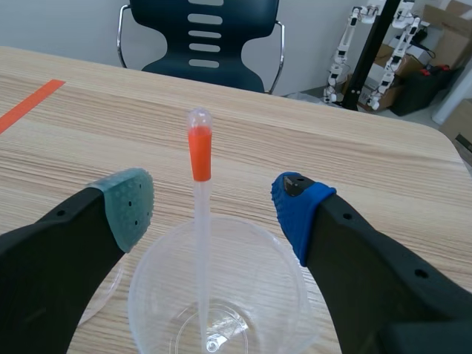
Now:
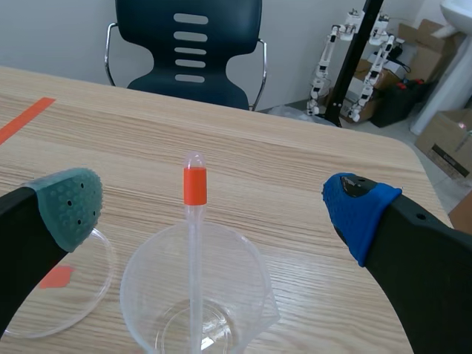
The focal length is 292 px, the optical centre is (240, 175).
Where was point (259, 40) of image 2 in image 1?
[277, 22]
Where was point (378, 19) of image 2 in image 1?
[403, 0]
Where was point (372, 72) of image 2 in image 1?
[394, 57]
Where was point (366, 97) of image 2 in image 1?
[387, 84]
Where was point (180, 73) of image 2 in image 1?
[194, 57]
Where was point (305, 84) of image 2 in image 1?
[322, 71]
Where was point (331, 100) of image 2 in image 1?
[349, 87]
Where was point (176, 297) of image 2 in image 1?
[191, 297]
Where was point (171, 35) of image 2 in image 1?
[185, 18]
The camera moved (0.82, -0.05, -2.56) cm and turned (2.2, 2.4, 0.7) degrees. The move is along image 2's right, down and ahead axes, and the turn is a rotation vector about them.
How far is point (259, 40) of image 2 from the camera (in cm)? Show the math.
Match in image 1: (277, 22)
Lens distortion: small
Corrected for the turn = (277, 22) rotated by (-2.2, -2.4, -0.7) degrees = (262, 36)
Disparity in y = 36 - 40 = -4 px, too small to triangulate
Depth by eye ~ 94.3 cm
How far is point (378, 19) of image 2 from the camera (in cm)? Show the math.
Match in image 1: (403, 0)
Lens distortion: small
Corrected for the turn = (403, 0) rotated by (-2.2, -2.4, -0.7) degrees = (382, 17)
Disparity in x = 382 - 378 = 4 px, too small to triangulate
Depth by eye ~ 135.3 cm
